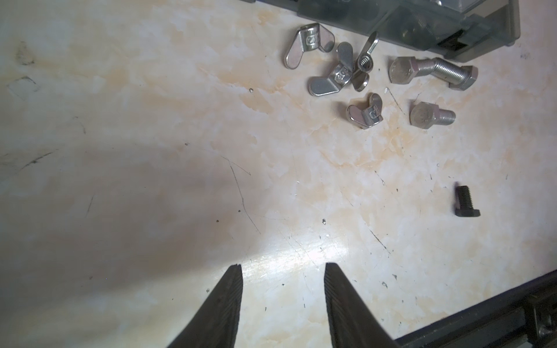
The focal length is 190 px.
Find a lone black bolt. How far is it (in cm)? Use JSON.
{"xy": [466, 200], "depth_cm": 21.8}
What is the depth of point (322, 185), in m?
0.177
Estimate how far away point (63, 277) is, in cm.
12.1
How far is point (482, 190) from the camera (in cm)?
24.2
